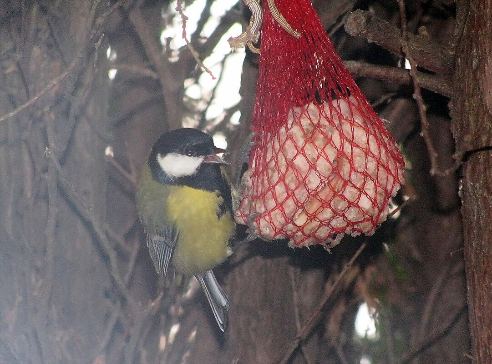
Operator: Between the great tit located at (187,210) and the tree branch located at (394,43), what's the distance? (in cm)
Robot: roughly 16.5 cm
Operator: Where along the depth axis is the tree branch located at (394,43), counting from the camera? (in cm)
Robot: roughly 44.2 cm
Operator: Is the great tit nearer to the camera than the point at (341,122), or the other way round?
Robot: the point at (341,122)
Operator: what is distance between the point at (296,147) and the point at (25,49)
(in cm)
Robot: roughly 18.1 cm
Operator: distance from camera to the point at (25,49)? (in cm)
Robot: roughly 47.4 cm
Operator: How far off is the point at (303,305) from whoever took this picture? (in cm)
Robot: roughly 54.7 cm
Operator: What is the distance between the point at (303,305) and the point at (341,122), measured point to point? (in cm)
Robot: roughly 18.3 cm
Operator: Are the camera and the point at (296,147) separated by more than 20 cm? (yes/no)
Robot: yes
